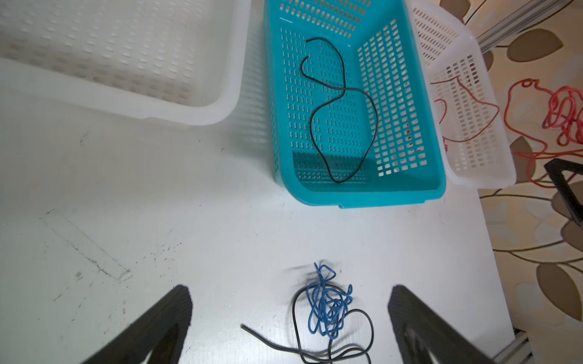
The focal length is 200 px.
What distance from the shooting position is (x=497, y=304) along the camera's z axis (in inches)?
18.60

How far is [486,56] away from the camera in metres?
0.593

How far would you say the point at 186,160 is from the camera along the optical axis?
9.59 inches

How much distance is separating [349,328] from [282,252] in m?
0.146

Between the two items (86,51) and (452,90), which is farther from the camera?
(452,90)

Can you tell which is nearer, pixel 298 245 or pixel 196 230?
pixel 196 230

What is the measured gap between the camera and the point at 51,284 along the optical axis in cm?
17.6

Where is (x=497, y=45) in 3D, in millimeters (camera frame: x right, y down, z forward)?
(582, -359, 571)

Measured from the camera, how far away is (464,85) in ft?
1.589

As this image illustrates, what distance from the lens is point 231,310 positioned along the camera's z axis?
0.761 feet

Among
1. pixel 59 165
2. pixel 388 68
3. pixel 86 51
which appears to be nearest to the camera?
pixel 59 165

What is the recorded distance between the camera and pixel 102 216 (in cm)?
20.0

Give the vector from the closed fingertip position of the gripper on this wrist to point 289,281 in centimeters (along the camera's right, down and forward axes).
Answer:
(-0.2, 7.3, 17.3)

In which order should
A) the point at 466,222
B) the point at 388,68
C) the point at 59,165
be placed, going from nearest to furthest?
1. the point at 59,165
2. the point at 388,68
3. the point at 466,222

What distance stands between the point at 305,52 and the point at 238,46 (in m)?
0.218

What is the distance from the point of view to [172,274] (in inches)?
8.45

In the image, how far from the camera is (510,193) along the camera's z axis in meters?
0.540

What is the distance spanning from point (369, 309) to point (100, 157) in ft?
1.297

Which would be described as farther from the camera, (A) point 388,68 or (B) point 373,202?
(A) point 388,68

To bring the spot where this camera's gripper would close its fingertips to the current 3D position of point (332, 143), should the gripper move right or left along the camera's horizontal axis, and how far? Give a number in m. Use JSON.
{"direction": "right", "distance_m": 0.070}

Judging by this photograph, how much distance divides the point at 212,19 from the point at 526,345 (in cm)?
92.3

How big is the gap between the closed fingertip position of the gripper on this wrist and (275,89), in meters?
0.167

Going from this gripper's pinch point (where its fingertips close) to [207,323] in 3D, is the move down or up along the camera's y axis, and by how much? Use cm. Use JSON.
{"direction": "down", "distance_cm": 9.3}

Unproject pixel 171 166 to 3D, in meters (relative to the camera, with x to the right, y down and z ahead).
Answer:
(-0.138, -0.016, 0.235)

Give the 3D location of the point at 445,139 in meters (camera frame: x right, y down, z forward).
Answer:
(0.384, -0.097, 0.506)

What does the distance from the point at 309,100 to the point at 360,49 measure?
172 millimetres

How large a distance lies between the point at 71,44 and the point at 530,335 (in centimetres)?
100.0
